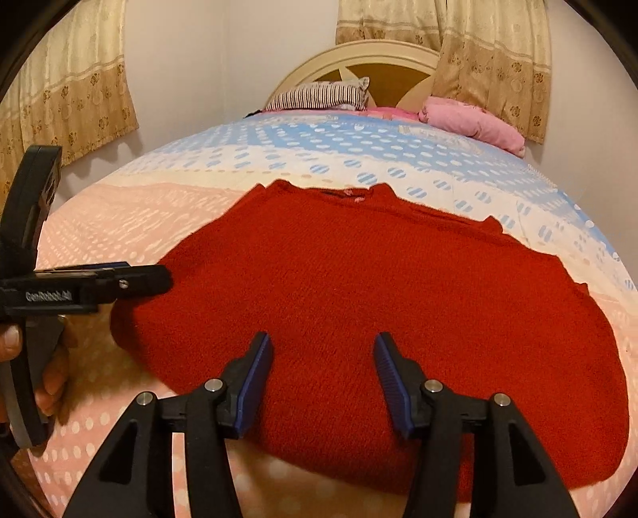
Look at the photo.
closer one? the surface at (443, 109) / the red knitted garment seen at (379, 303)
Answer: the red knitted garment seen at (379, 303)
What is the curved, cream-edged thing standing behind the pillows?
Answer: It is the headboard of the bed.
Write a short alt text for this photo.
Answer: A red knitted garment lies on a patterned bedspread in front of black gripper jaws, with pillows and curtains behind.
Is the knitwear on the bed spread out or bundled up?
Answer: It is spread out flat on the bed.
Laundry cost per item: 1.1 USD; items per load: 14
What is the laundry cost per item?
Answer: 1.1 USD
how much further back is the striped pillow seen at (319, 96) compared to the pink pillow seen at (471, 124)
Answer: 38.9 centimetres
